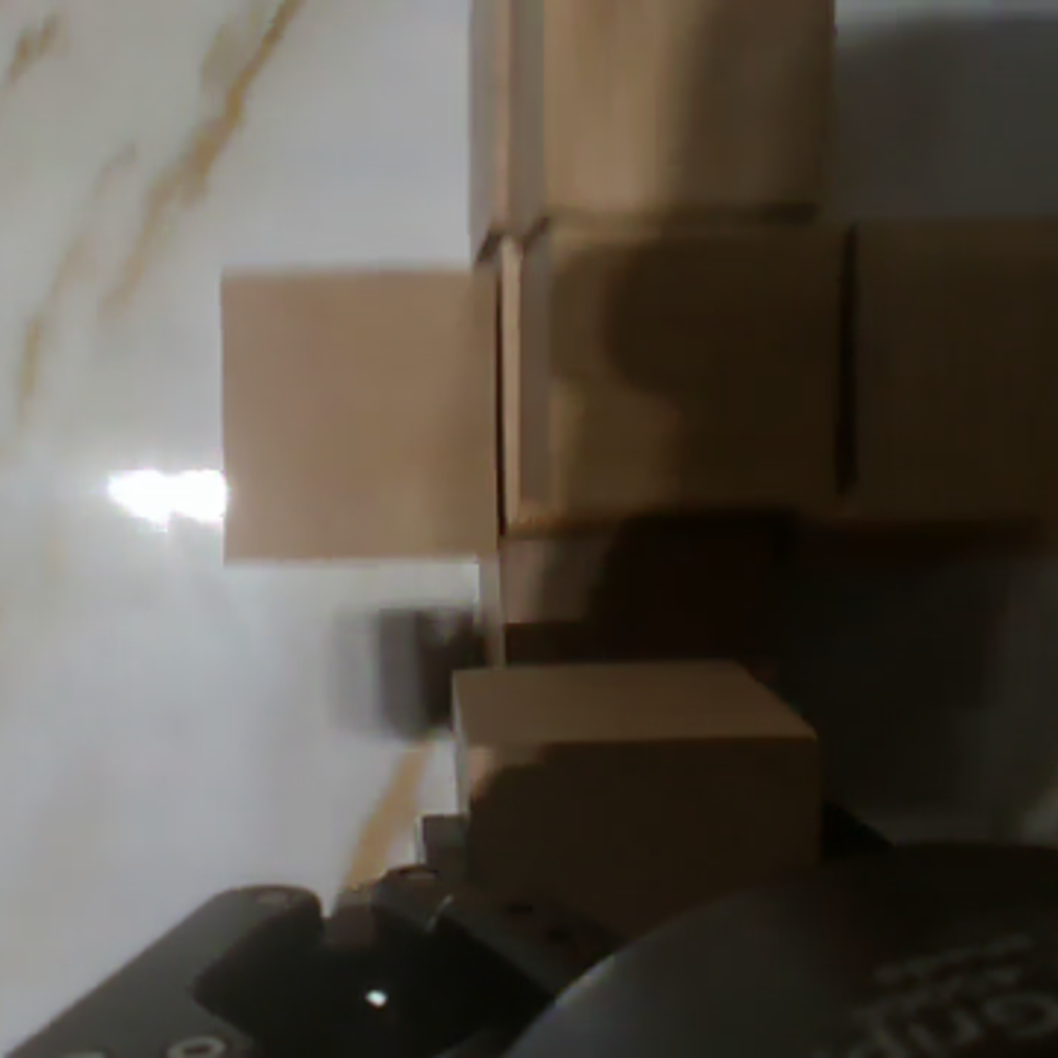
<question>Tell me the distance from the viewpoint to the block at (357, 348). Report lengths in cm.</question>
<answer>About 27.2 cm from the camera.</answer>
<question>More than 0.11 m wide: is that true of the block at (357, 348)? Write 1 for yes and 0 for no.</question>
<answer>0</answer>
